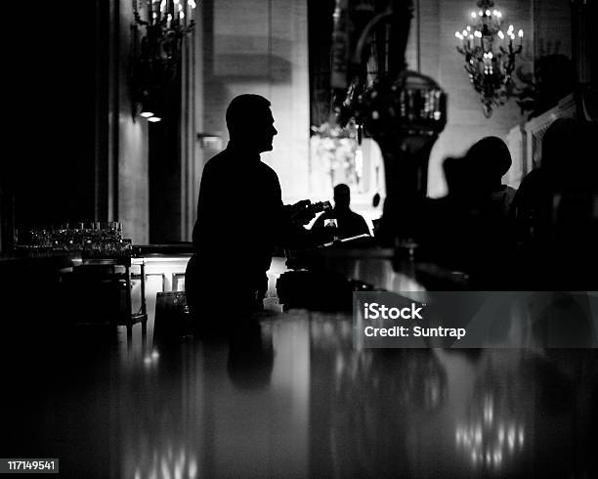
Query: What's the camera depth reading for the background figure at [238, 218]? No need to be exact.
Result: 4.5 m
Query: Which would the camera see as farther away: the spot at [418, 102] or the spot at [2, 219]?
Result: the spot at [2, 219]
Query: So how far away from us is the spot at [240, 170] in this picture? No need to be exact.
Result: 4.6 m
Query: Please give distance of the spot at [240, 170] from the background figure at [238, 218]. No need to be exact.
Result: 0.2 m
